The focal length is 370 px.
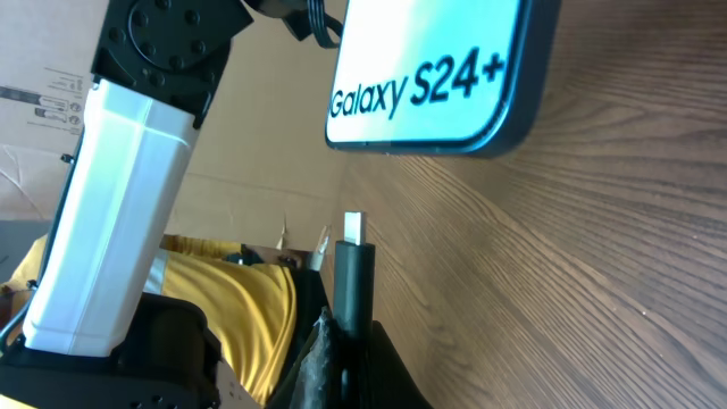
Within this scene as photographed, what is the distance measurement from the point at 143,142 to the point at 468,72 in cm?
19.8

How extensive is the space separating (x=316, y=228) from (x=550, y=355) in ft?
2.203

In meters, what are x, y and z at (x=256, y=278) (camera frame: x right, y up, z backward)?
(-0.252, -0.184, -0.891)

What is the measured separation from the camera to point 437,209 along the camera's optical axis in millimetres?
494

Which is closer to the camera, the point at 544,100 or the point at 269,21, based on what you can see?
the point at 544,100

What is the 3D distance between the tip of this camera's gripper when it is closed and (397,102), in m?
0.059

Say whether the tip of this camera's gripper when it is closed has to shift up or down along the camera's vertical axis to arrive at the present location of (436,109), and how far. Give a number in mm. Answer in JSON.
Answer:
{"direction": "up", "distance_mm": 53}

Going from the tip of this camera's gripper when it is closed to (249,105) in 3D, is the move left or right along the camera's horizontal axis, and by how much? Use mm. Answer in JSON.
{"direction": "left", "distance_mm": 228}

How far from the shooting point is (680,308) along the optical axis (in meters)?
0.227

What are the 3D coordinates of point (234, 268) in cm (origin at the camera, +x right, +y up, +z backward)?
(-30.5, -16.0, -89.2)

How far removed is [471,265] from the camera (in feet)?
1.358

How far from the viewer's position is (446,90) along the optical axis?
70 mm

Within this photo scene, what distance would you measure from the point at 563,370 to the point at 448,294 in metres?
0.166

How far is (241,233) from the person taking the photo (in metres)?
0.864

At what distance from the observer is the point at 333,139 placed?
4.44 inches

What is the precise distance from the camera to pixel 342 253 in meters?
0.084

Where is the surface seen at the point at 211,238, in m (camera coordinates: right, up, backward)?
(-0.343, -0.082, -0.850)

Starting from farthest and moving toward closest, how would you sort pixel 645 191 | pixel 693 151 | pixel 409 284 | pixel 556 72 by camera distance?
pixel 409 284
pixel 556 72
pixel 645 191
pixel 693 151

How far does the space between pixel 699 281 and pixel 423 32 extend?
0.251 m

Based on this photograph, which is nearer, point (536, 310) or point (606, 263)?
point (606, 263)

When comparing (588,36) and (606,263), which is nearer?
(606,263)

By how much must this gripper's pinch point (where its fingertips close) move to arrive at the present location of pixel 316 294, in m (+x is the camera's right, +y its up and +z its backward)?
(-0.108, -0.191, -0.810)

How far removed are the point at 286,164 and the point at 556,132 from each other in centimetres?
60.2

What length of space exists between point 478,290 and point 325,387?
0.369m

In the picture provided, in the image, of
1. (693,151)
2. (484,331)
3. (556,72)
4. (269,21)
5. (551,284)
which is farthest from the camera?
(269,21)

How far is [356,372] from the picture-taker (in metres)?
0.071

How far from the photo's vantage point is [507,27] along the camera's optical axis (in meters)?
0.059
